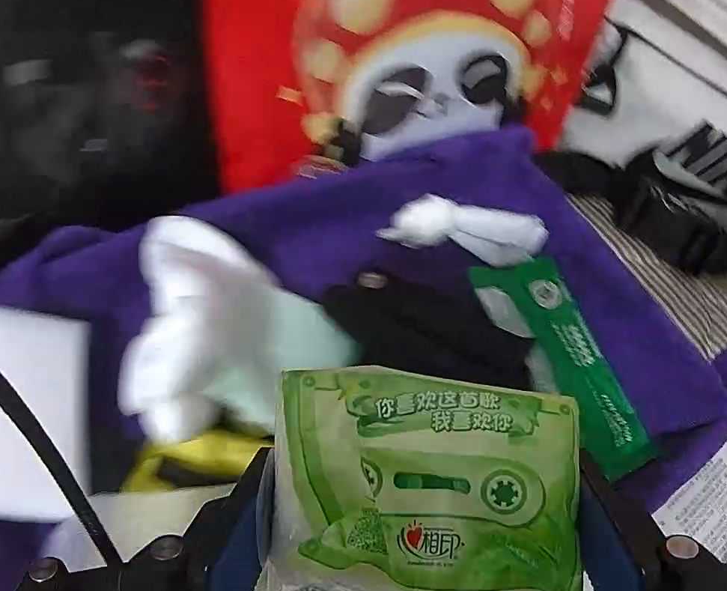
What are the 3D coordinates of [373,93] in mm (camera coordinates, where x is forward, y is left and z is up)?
(218, -3, 102)

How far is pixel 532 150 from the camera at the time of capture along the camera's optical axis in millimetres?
275

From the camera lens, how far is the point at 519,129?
258mm

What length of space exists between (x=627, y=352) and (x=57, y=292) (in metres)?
0.283

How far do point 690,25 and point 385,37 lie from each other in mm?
206

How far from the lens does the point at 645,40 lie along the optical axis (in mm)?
229

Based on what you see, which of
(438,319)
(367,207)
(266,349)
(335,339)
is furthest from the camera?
(367,207)

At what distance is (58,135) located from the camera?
166 millimetres

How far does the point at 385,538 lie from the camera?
8.7 centimetres

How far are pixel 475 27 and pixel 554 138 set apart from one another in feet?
0.403

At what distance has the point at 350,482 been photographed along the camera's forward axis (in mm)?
93

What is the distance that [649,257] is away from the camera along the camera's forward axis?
27.9 cm

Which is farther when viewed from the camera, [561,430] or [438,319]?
[438,319]

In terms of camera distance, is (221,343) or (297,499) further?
(221,343)

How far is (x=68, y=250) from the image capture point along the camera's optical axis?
19.4 cm

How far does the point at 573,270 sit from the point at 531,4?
0.153m

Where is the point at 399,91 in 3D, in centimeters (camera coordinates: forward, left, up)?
(22.2, -1.6, 10.6)

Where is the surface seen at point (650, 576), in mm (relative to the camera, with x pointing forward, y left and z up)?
(57, -48, -48)

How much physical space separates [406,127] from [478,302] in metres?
0.102

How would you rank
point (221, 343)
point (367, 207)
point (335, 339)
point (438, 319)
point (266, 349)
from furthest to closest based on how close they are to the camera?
1. point (367, 207)
2. point (438, 319)
3. point (335, 339)
4. point (266, 349)
5. point (221, 343)

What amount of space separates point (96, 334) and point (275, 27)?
15.9cm

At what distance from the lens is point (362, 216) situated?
9.66 inches
